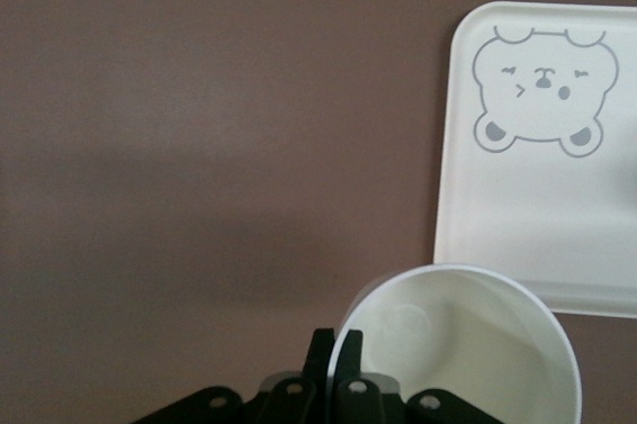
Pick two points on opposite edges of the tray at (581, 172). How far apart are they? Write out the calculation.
Actual span ≈ 22.4 cm
Edge pixels: (576, 312), (588, 6)
Span in pixels = √((588 - 576)² + (312 - 6)²) = 306 px
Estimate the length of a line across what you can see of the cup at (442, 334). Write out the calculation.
Actual span ≈ 7.7 cm
Edge pixels: (353, 303), (580, 382)
Span in pixels = √((580 - 353)² + (382 - 303)²) = 240 px
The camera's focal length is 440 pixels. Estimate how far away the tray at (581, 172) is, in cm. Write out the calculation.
Depth = focal length · actual span / span in pixels = 440 · 22.4 / 306 = 32.2 cm
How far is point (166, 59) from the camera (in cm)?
33.5
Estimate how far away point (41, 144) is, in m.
0.352
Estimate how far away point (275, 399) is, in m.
0.113
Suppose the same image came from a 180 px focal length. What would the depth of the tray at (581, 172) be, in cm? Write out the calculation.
Depth = focal length · actual span / span in pixels = 180 · 22.4 / 306 = 13.2 cm
